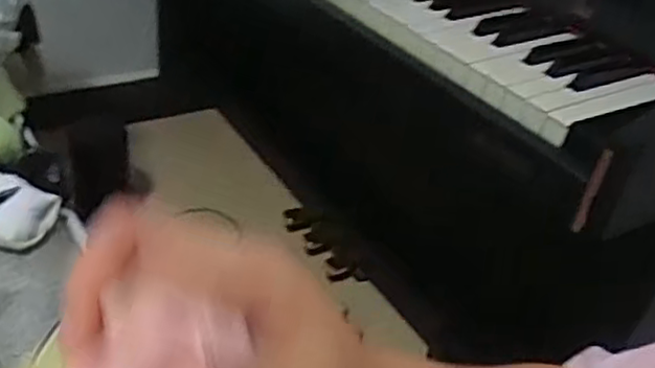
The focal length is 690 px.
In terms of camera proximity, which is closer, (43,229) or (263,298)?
(263,298)

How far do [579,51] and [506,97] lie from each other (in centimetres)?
9.8

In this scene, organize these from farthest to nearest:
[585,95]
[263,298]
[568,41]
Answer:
[568,41]
[585,95]
[263,298]

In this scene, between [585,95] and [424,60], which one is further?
[424,60]

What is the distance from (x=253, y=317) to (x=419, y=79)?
19.42 inches

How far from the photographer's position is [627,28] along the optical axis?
2.284 ft

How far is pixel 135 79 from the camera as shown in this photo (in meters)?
1.816

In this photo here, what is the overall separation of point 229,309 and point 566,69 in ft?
1.629

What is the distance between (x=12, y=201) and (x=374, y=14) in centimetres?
42.1

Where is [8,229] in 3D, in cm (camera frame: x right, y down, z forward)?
(-29.8, 4.2, 61.8)

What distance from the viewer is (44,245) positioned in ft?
2.105

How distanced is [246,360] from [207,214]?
4.268ft

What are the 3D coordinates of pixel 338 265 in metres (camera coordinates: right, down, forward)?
(0.020, 0.164, 1.397)

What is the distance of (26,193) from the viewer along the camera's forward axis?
0.653m

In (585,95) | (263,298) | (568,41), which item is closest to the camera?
(263,298)

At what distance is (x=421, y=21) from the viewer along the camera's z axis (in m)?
0.725

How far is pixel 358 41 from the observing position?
0.756 meters

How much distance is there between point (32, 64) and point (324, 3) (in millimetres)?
1100

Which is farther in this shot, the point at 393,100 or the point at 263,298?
the point at 393,100

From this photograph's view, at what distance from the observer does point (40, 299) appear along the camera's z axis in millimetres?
590

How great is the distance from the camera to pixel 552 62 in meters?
0.648

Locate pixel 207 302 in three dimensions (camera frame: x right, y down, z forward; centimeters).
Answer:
(-3.9, 3.9, 22.3)

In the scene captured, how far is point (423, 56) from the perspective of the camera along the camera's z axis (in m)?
0.699
